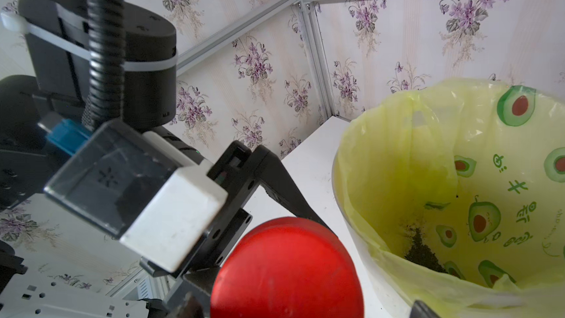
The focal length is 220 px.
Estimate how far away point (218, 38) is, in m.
0.56
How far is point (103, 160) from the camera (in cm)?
7.9
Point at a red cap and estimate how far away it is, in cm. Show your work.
Location: (286, 297)
Endpoints: (211, 301), (362, 301)
Apparent size = 362 - 211 = 151 px
Physical size ≈ 6.3 cm
Distance = focal length · physical size / apparent size = 220 · 6.3 / 151 = 9.2 cm
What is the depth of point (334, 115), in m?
0.90
